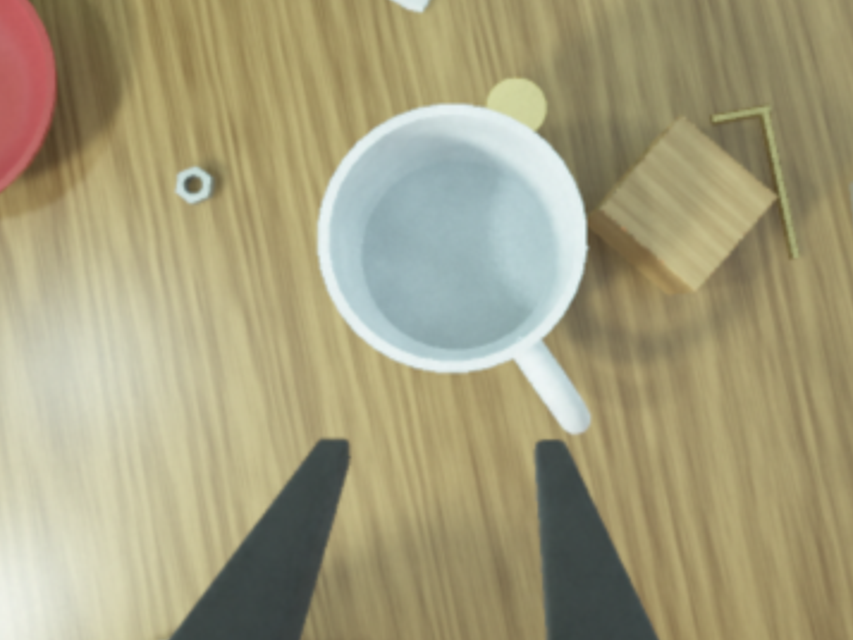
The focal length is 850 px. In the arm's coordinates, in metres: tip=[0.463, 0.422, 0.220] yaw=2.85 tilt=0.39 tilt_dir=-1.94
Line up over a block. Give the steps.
Block: at (679, 208)
Where the gripper would land: (458, 374)
Error right in the image ≈ 0.078 m
Error up in the image ≈ 0.062 m
Image right, in the arm's axes = (cos(yaw), sin(yaw)) = (cos(2.85), sin(2.85)) = (-0.958, 0.287)
Image up, in the arm's axes = (-sin(yaw), cos(yaw)) = (-0.287, -0.958)
Move = error right × image right + error up × image up = 0.078 × (-0.958, 0.287) + 0.062 × (-0.287, -0.958) = (-0.093, -0.037) m
Goal = tip + move = (0.463, 0.422) + (-0.093, -0.037) = (0.370, 0.385) m
Distance to move = √((-0.093)² + (-0.037)²) = 0.100 m
Lined up before moving (within 0.02 m)? 0.100 ≥ 0.02, so no
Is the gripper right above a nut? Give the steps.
Nut: at (185, 185)
Where the gripper would land: (458, 374)
Error right in the image ≈ -0.110 m
Error up in the image ≈ 0.075 m
Image right, in the arm's axes = (cos(yaw), sin(yaw)) = (cos(2.85), sin(2.85)) = (-0.958, 0.287)
Image up, in the arm's axes = (-sin(yaw), cos(yaw)) = (-0.287, -0.958)
Move = error right × image right + error up × image up = -0.110 × (-0.958, 0.287) + 0.075 × (-0.287, -0.958) = (0.084, -0.103) m
Goal = tip + move = (0.463, 0.422) + (0.084, -0.103) = (0.547, 0.319) m
Distance to move = √(0.084² + (-0.103)²) = 0.133 m
Lined up (within 0.02 m)? 0.133 ≥ 0.02, so no
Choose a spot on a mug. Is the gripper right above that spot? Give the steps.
Mug: at (457, 247)
Where the gripper would land: (458, 374)
Error right in the image ≈ -0.001 m
Error up in the image ≈ 0.052 m
Image right, in the arm's axes = (cos(yaw), sin(yaw)) = (cos(2.85), sin(2.85)) = (-0.958, 0.287)
Image up, in the arm's axes = (-sin(yaw), cos(yaw)) = (-0.287, -0.958)
Move = error right × image right + error up × image up = -0.001 × (-0.958, 0.287) + 0.052 × (-0.287, -0.958) = (-0.014, -0.050) m
Goal = tip + move = (0.463, 0.422) + (-0.014, -0.050) = (0.449, 0.372) m
Distance to move = √((-0.014)² + (-0.050)²) = 0.052 m
Lined up (within 0.02 m)? 0.052 ≥ 0.02, so no
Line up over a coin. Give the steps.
Coin: at (519, 101)
Where the gripper would land: (458, 374)
Error right in the image ≈ 0.024 m
Error up in the image ≈ 0.112 m
Image right, in the arm's axes = (cos(yaw), sin(yaw)) = (cos(2.85), sin(2.85)) = (-0.958, 0.287)
Image up, in the arm's axes = (-sin(yaw), cos(yaw)) = (-0.287, -0.958)
Move = error right × image right + error up × image up = 0.024 × (-0.958, 0.287) + 0.112 × (-0.287, -0.958) = (-0.055, -0.100) m
Goal = tip + move = (0.463, 0.422) + (-0.055, -0.100) = (0.408, 0.322) m
Distance to move = √((-0.055)² + (-0.100)²) = 0.114 m
Lined up before moving (within 0.02 m)? 0.114 ≥ 0.02, so no
